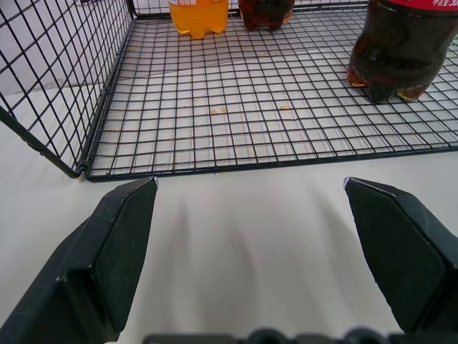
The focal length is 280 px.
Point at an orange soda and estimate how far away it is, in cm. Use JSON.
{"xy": [195, 17], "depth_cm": 27.6}
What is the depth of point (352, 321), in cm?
11.3
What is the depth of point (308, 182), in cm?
16.5
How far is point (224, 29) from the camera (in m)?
0.30
